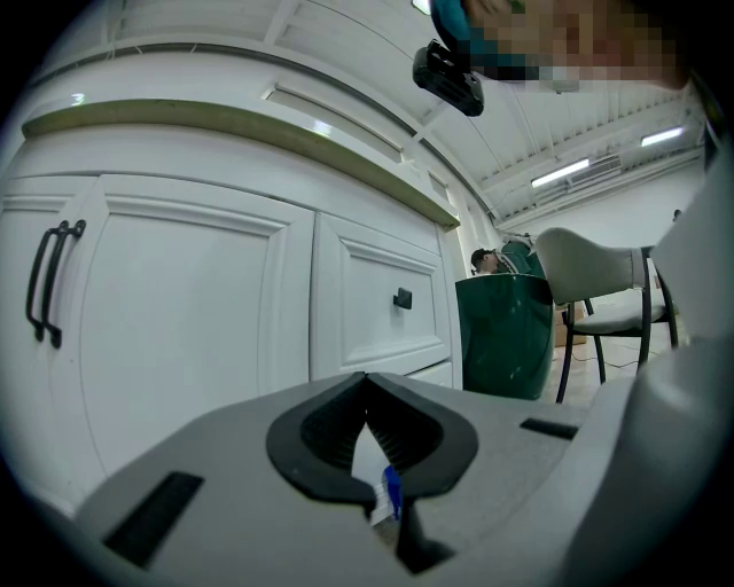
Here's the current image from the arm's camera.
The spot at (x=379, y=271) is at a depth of 25.9 cm.
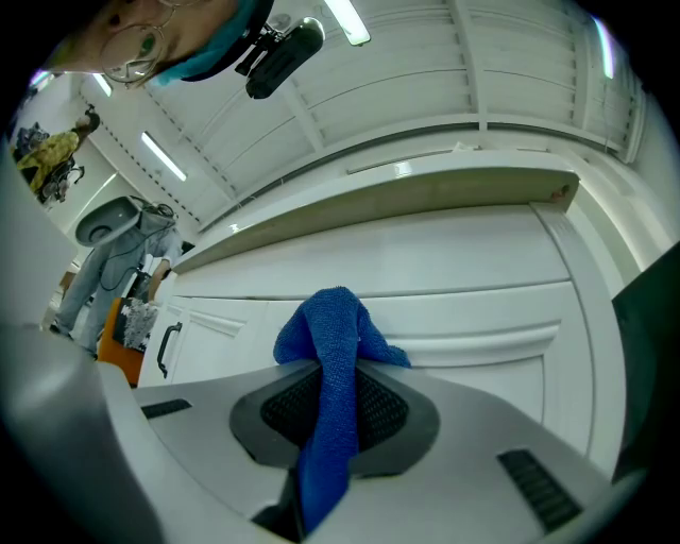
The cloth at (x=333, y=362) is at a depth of 8.8 cm.
